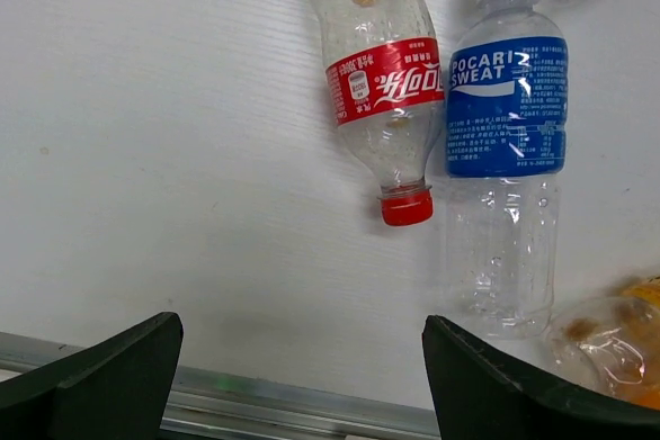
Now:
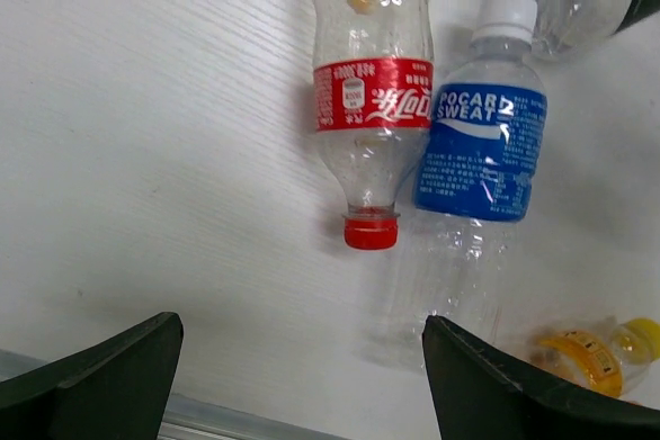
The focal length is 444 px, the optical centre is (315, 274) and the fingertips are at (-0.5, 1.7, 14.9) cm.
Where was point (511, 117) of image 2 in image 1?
[526, 69]
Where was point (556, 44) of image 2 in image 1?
out of view
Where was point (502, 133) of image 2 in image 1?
[520, 86]
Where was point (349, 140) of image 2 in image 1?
[364, 128]
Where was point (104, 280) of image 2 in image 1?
[186, 289]
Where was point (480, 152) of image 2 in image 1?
[501, 110]
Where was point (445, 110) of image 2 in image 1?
[457, 78]
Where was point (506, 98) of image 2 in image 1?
[515, 51]
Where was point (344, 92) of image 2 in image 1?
[351, 86]
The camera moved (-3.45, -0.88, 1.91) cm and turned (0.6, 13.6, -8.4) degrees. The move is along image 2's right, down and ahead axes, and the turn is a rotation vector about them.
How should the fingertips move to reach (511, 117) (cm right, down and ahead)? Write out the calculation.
Same point in image 1: (526, 69)
Lens distortion: small
Without the rotation = (526, 69) rotated by (-0.6, -13.6, 8.4) degrees = (432, 114)
Parallax in x = 432 - 511 = -79 px
Pixels from centre = 432 - 315 = 117 px
Depth = (focal length * move right - pixels from centre * move ahead) / parallax = (444 * (-3.45) - 117 * 1.91) / (-79) = (-1531.8 - 223.47) / (-79) = -1755.27 / (-79) = 22.2 cm
Right of the camera = (x - centre x) * depth / focal length = (511 - 315) * 22.2 / 444 = 9.8 cm
Down from the camera = (y - centre y) * depth / focal length = (117 - 274) * 22.2 / 444 = -7.9 cm
From the fingertips = (right, down, depth) - fingertips = (9.8, -7.9, 22.2) - (-0.5, 1.7, 14.9) = (10.3, -9.6, 7.3) cm
Between the fingers? no
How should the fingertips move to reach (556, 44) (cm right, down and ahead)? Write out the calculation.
Same point in image 1: out of view, so can't triangulate
Depth by eye ≈ 27.6 cm
Right of the camera ≈ 15.2 cm
Down from the camera ≈ -14.5 cm
From the fingertips = (right, down, depth) - fingertips = (15.2, -14.5, 27.6) - (-0.5, 1.7, 14.9) = (15.7, -16.2, 12.7) cm
Between the fingers? no
